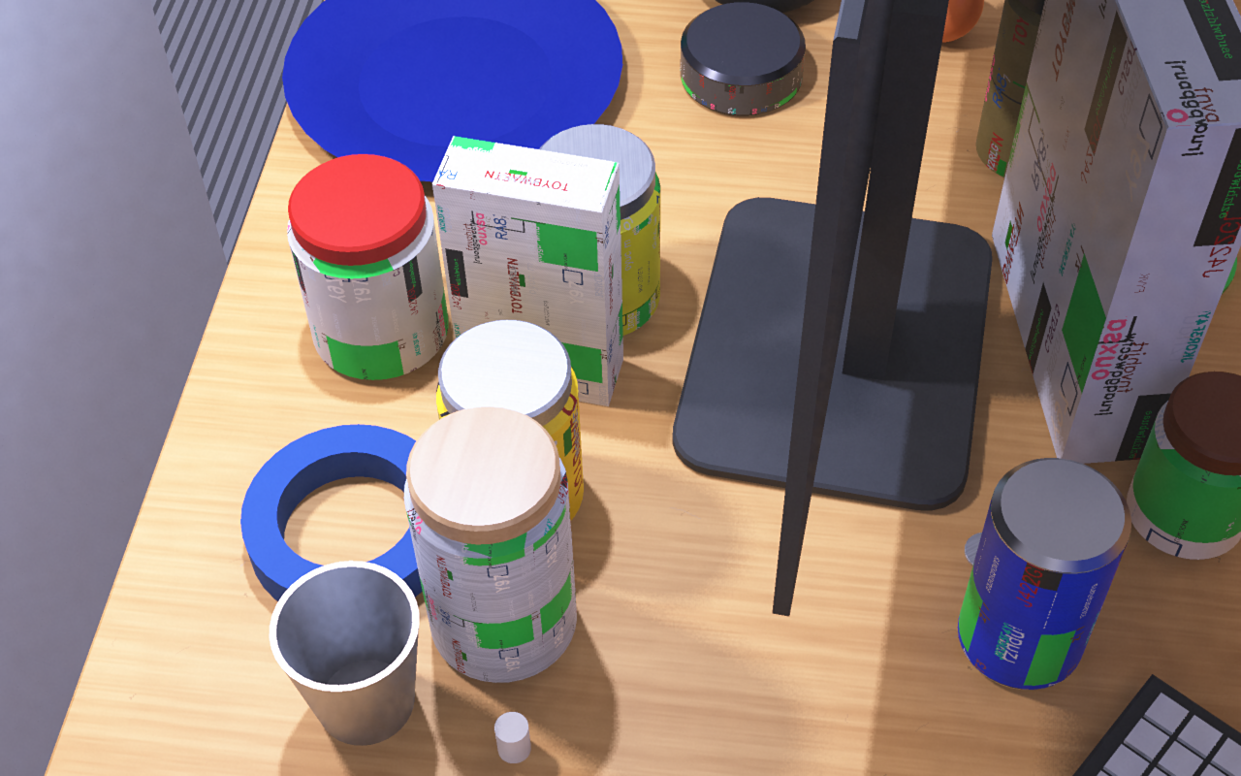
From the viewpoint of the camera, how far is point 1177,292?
33.71 inches

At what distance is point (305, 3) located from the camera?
2.450 meters

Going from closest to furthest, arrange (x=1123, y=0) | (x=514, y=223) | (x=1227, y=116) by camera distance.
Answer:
1. (x=1227, y=116)
2. (x=1123, y=0)
3. (x=514, y=223)

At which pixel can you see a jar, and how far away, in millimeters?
(493, 542), 785 millimeters

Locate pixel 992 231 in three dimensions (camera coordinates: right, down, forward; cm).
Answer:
(23.8, -10.0, 108.4)

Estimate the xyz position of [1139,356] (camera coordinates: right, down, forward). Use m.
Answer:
(0.274, -0.017, 0.895)

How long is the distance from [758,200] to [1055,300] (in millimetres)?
219

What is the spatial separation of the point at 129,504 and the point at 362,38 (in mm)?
597

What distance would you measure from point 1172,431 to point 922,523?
0.484 ft

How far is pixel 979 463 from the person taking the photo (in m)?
0.972

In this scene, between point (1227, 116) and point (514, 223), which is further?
point (514, 223)

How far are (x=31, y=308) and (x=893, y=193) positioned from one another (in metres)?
0.767

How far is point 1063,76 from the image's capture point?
91.1cm

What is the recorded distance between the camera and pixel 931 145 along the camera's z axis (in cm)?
113.4

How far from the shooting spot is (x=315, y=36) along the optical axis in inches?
46.74

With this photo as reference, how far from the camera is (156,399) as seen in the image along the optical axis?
5.364ft

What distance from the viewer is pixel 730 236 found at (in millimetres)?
1072

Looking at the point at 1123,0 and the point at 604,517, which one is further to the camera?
the point at 604,517
